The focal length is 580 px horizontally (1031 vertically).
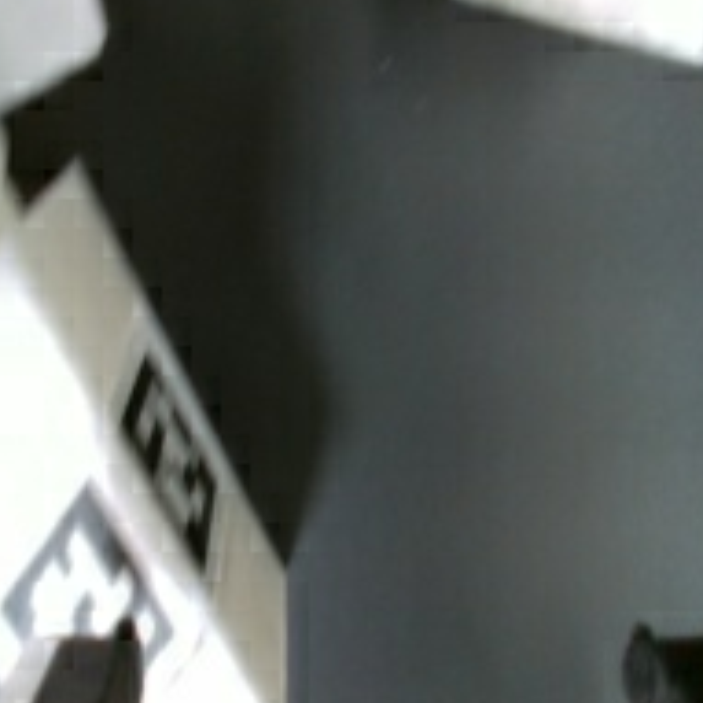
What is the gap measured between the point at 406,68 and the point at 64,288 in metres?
0.064

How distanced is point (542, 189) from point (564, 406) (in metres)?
0.029

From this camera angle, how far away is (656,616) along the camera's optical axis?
0.143 meters

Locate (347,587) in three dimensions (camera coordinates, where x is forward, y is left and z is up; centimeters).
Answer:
(13.2, 0.1, -3.0)

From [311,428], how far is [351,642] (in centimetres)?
3.2

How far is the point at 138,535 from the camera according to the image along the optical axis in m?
0.087

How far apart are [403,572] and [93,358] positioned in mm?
74

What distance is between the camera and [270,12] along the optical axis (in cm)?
10.7

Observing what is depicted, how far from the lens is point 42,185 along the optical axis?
0.108 meters

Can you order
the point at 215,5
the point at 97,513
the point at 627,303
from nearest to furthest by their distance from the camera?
the point at 97,513 < the point at 215,5 < the point at 627,303

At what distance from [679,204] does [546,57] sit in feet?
0.115

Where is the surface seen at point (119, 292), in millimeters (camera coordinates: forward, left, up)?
(103, 41, 6)

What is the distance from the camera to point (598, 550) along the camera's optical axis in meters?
0.138

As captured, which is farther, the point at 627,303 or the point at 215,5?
the point at 627,303

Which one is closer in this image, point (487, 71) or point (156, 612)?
point (156, 612)

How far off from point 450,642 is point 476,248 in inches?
2.13

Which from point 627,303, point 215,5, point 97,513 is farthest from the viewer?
point 627,303

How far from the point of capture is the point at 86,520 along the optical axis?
8.5 cm

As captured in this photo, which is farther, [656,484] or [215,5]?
[656,484]

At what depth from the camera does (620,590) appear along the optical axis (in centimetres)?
14.1

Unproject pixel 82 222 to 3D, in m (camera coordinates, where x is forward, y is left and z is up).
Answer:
(0.101, 0.047, 0.013)

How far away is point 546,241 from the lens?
0.121 metres

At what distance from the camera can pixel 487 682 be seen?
0.142 meters
